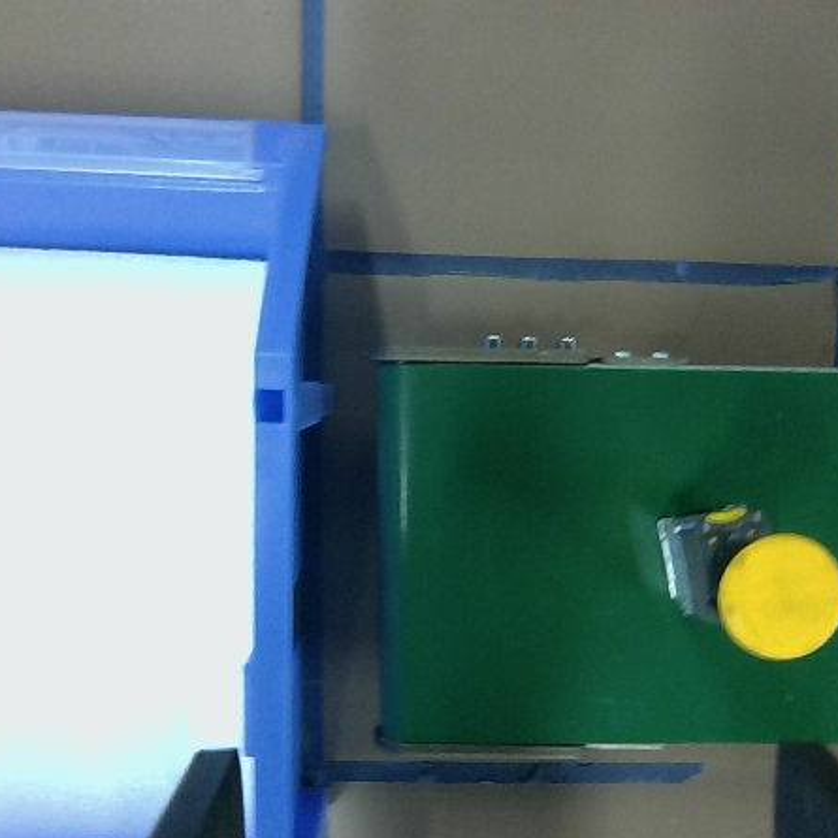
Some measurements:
If the end effector should aim straight at the yellow round-capped push button near (782, 592), what in-plane move is needed? [cm]
right: 9.7, then up: 0.1
Give the along-axis distance from the fingertip plane to the yellow round-capped push button near (782, 592). [cm]
11.9
